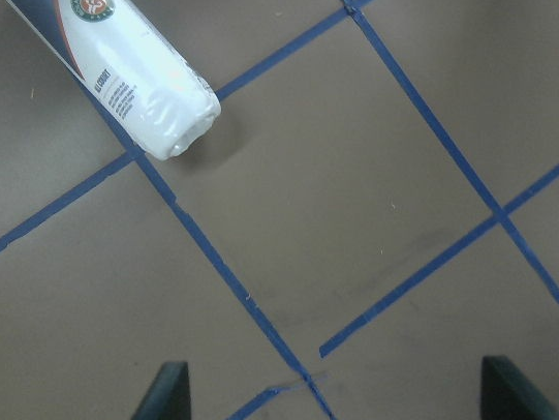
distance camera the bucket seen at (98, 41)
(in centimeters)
Measured from the camera, the bucket seen at (98, 41) is 35.6 centimeters away.
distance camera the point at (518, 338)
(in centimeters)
Measured from the camera, the point at (518, 338) is 45.2 centimeters away.
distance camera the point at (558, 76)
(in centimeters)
Measured from the camera, the point at (558, 76) is 45.7 centimeters away.
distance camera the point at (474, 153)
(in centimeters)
Measured from the camera, the point at (474, 153) is 45.1 centimeters away.
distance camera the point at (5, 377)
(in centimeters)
Measured from the camera, the point at (5, 377) is 42.4 centimeters away.
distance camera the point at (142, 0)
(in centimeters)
Measured from the camera, the point at (142, 0) is 43.2 centimeters away.
